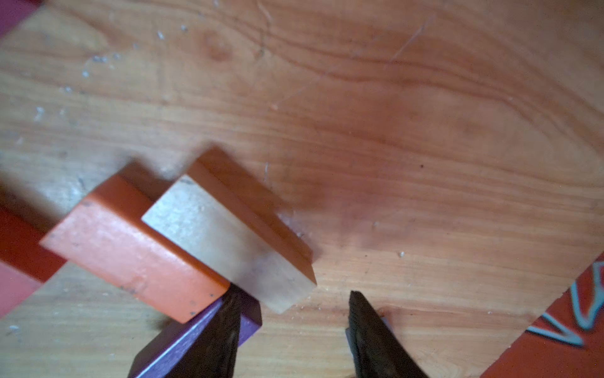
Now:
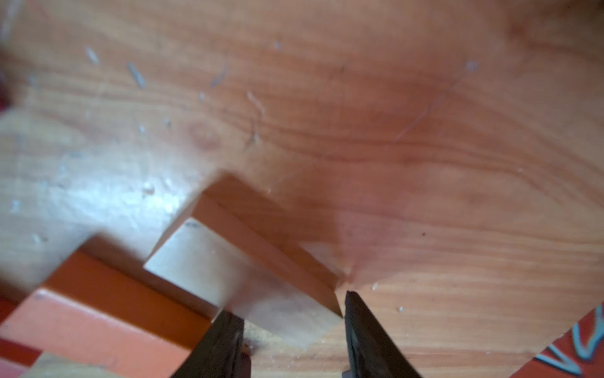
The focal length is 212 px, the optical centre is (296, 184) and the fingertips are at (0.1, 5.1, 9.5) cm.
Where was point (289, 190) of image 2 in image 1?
[295, 109]
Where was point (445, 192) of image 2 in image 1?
[440, 119]
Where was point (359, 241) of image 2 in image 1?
[360, 172]
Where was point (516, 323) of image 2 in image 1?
[515, 277]
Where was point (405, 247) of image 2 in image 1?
[404, 180]
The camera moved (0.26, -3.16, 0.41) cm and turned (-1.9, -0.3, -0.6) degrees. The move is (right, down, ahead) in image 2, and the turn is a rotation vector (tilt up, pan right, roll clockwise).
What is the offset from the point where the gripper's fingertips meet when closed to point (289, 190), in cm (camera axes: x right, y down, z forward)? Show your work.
Same point in image 1: (295, 109)
Lens distortion: small
Without the rotation = (295, 109) rotated by (1.9, 0.3, 0.6) degrees = (297, 101)
Disparity in y = 101 − 190 = -89 px
Pixels from centre = 101 − 184 = -83 px
Depth = (focal length × move down − pixels from centre × move ahead) / disparity = (212 × (-3.16) − (-83) × 0.41) / (-89) = (-669.92 − (-34.03)) / (-89) = -635.89 / (-89) = 7.1 cm
Right of the camera = (x − centre x) × depth / focal length = (289 − 296) × 7.1 / 212 = -0.2 cm
Down from the camera = (y − centre y) × depth / focal length = (190 − 184) × 7.1 / 212 = 0.2 cm
From the fingertips = (right, down, depth) − fingertips = (-0.2, 0.2, 7.1) − (0.1, 5.1, 9.5) = (-0.3, -4.9, -2.4) cm
Would the fingertips close on that exact spot? no
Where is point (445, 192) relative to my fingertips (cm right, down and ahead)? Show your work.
Same point in image 1: (440, 119)
Lens distortion: small
Without the rotation = (440, 119) rotated by (1.9, 0.3, 0.6) degrees = (444, 113)
Disparity in y = 113 − 192 = -79 px
Pixels from centre = 113 − 184 = -71 px
Depth = (focal length × move down − pixels from centre × move ahead) / disparity = (212 × (-3.16) − (-71) × 0.41) / (-79) = (-669.92 − (-29.11)) / (-79) = -640.81 / (-79) = 8.1 cm
Right of the camera = (x − centre x) × depth / focal length = (445 − 296) × 8.1 / 212 = 5.7 cm
Down from the camera = (y − centre y) × depth / focal length = (192 − 184) × 8.1 / 212 = 0.3 cm
From the fingertips = (right, down, depth) − fingertips = (5.7, 0.3, 8.1) − (0.1, 5.1, 9.5) = (5.6, -4.8, -1.4) cm
Would the fingertips close on that exact spot? no
